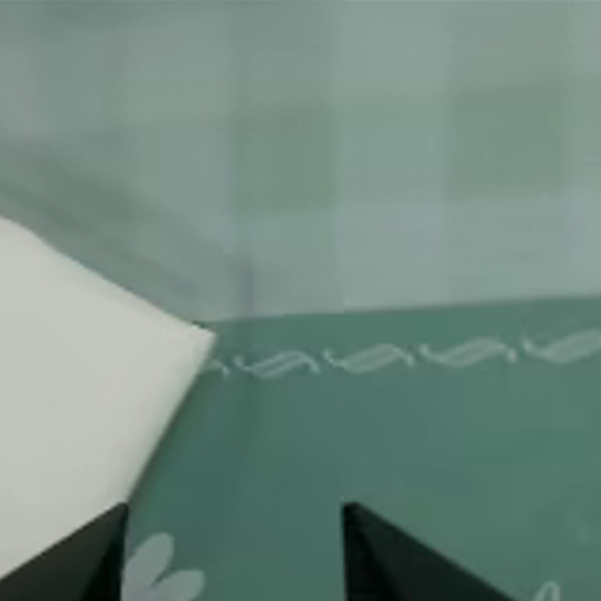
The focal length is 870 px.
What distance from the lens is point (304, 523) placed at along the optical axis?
338 mm

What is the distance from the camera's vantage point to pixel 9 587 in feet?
0.45

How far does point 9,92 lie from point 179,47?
2.92 inches

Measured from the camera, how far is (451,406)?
323mm

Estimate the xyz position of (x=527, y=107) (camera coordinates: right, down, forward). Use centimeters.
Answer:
(7.7, -6.6, 31.2)

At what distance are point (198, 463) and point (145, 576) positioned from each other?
5.6cm

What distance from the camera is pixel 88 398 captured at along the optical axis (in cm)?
34.0

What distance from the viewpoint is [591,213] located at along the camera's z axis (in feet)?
1.01

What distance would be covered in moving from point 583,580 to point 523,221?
0.13 metres

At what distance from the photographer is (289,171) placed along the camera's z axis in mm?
329

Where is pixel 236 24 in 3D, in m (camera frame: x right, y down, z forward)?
(-0.024, -0.103, 0.330)

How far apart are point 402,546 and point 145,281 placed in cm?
20.0

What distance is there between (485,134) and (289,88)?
73mm

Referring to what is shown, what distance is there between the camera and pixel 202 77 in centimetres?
33.4

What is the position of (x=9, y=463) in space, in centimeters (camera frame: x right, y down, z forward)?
(-12.1, 6.7, 34.8)

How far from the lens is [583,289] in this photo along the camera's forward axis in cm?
31.0

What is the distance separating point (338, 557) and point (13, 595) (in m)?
0.22

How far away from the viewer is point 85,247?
13.59 inches
